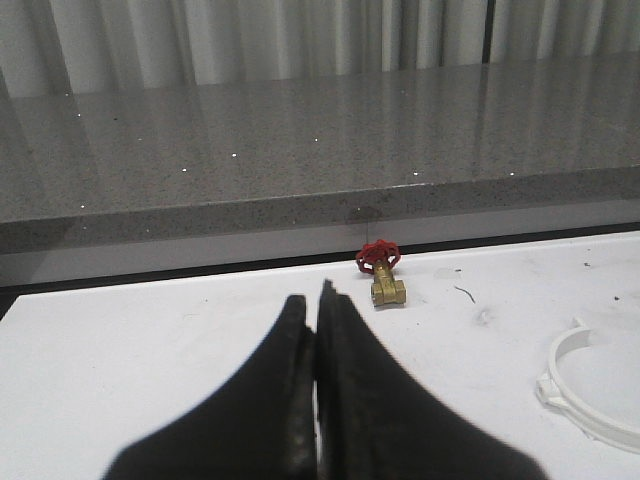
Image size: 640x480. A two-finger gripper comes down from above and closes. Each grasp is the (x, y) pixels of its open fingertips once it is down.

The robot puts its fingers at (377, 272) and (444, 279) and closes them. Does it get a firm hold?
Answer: No

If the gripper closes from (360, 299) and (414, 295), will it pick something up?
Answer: Yes

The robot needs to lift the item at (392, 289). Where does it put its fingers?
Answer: [[356, 285], [421, 292]]

